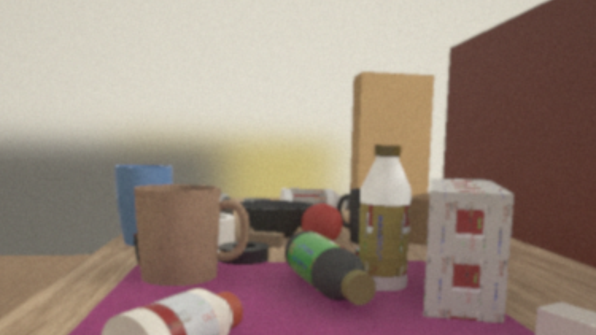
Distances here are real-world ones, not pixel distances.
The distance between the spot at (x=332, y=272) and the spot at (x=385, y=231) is 3.6 inches.
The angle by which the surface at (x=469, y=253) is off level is 90°.
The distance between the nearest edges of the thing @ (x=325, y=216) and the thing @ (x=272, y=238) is 1.3 inches.
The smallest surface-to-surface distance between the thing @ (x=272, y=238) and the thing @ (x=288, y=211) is 1.1 inches.
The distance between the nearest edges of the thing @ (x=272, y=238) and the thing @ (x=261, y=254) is 2.4 inches.
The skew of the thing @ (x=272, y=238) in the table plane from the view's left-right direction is 18°.
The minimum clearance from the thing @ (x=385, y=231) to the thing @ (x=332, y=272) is 0.6 inches.
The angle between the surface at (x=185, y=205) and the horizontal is 88°.
